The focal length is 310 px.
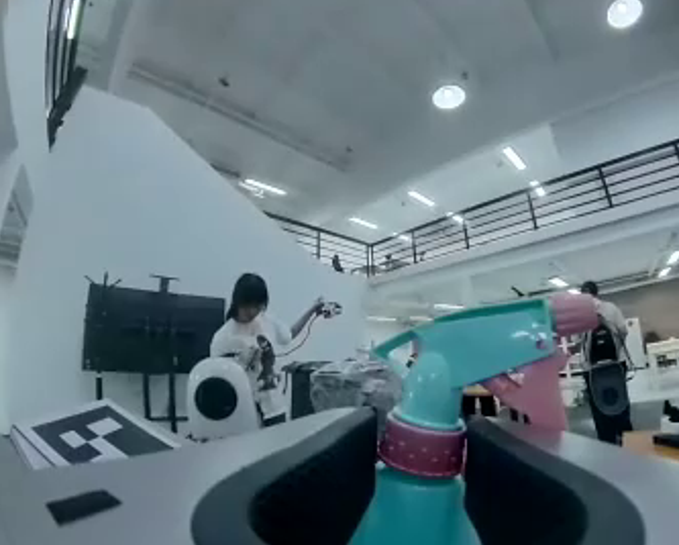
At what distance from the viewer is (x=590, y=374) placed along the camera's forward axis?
172.1cm

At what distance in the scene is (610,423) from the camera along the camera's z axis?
5.204 ft

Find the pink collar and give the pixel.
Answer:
[425, 446]

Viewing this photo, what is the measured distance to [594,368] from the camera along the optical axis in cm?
169.1

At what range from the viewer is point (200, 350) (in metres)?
2.444
